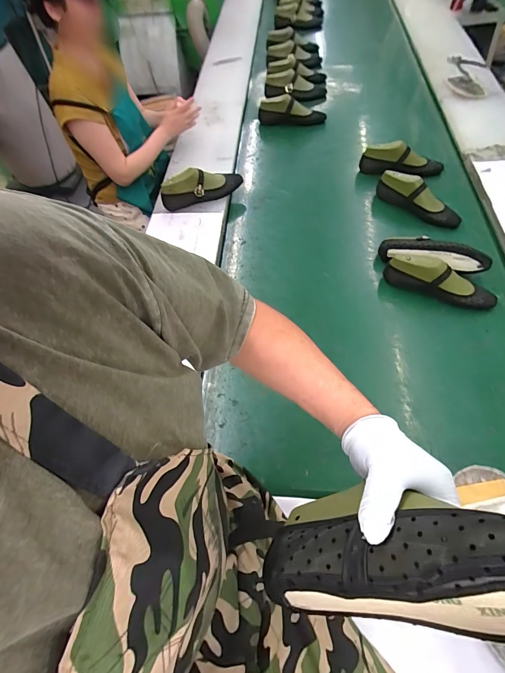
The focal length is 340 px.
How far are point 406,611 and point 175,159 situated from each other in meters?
1.50

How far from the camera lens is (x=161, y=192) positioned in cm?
113.8

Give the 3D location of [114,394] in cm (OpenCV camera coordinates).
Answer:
(-9.3, 3.9, 22.7)

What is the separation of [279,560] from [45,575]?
0.21m

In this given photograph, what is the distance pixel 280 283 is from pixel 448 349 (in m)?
0.48

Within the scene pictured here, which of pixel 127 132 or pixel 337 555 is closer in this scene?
pixel 337 555

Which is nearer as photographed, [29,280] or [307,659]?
[29,280]

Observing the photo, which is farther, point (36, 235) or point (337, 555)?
point (337, 555)

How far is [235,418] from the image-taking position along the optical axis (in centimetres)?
79.9

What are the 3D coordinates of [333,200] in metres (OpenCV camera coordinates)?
(0.295, -0.492, 1.221)

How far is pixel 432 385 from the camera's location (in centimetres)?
81.3

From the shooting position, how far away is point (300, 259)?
104.7 centimetres

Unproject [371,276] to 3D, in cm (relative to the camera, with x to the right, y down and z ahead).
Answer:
(35.8, -17.9, 100.7)

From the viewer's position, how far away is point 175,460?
10.37 inches

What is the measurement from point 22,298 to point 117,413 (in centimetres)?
9.2

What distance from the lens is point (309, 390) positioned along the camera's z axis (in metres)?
0.38

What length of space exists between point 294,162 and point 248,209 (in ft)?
1.16

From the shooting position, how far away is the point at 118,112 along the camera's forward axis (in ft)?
4.13

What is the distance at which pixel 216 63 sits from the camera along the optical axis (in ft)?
7.08

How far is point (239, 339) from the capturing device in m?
0.41

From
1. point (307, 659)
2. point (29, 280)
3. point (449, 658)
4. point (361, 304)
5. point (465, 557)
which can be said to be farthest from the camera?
point (361, 304)

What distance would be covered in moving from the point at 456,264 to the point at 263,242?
1.900 ft

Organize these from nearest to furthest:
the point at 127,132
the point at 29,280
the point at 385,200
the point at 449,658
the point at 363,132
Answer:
the point at 29,280 < the point at 449,658 < the point at 385,200 < the point at 127,132 < the point at 363,132
